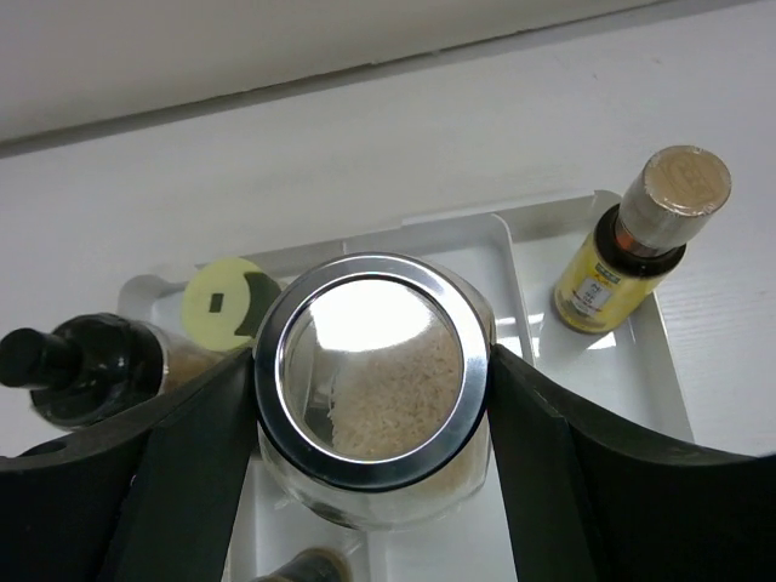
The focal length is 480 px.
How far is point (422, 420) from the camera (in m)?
0.13
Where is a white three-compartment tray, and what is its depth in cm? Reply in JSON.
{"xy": [511, 251], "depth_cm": 28.9}
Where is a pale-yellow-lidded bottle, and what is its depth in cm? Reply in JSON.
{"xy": [637, 243], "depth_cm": 18.1}
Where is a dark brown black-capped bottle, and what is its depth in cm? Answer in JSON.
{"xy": [101, 364], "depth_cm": 21.4}
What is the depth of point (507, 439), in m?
0.12
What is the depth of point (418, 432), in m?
0.13
